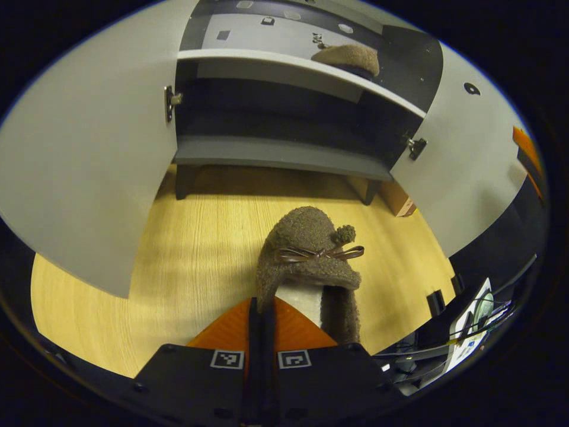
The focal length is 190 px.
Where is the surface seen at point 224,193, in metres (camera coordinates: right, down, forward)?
(-0.136, -0.054, 0.417)

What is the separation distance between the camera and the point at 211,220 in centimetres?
36.2

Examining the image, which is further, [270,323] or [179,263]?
[179,263]

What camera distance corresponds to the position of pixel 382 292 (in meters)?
0.339

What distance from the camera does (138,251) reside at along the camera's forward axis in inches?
10.82

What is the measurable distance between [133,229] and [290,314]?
175 mm

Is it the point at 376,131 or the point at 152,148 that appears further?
the point at 376,131

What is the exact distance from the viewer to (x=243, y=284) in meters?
0.296

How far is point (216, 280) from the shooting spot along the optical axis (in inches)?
11.33

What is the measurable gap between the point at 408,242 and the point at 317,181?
0.339m

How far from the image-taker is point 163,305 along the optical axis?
0.748ft

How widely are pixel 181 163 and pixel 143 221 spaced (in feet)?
0.516

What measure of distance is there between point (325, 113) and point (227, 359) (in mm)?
614

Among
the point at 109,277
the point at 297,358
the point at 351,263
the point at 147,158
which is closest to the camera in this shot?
the point at 297,358

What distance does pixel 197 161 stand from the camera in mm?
290

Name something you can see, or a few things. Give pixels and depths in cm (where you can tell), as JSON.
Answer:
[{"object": "wooden floor", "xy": [190, 249], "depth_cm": 31.1}, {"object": "cardboard box", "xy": [398, 201], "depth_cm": 49.4}, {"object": "white shelf", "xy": [261, 56]}, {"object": "brown fuzzy shoe", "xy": [309, 249]}]

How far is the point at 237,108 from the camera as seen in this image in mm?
423

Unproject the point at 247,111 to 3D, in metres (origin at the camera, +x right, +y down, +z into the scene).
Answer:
(-0.091, -0.313, 0.437)
